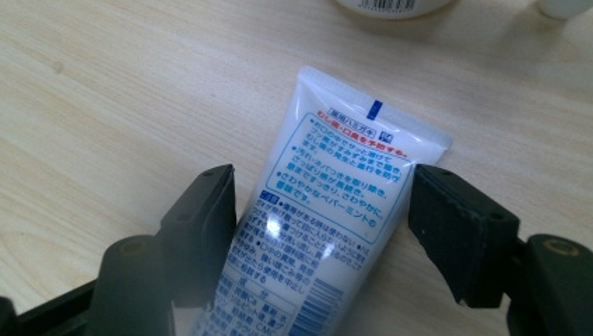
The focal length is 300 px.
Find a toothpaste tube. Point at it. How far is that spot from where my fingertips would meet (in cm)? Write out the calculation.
Where the fingertips would meet: at (319, 191), depth ~ 11.2 cm
Toothpaste tube: at (327, 203), depth ~ 9.8 cm
Forward = object depth - fingertip depth = 9.8 - 11.2 = -1.4 cm
Right of the fingertips ~ 0.2 cm
Down from the fingertips ~ 0.3 cm
Total distance = sqrt(forward**2 + right**2 + down**2) = sqrt((-1.4)**2 + 0.2**2 + 0.3**2) = 1.4 cm
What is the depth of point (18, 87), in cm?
15.1
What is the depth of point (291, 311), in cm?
8.7
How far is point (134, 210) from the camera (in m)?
0.134
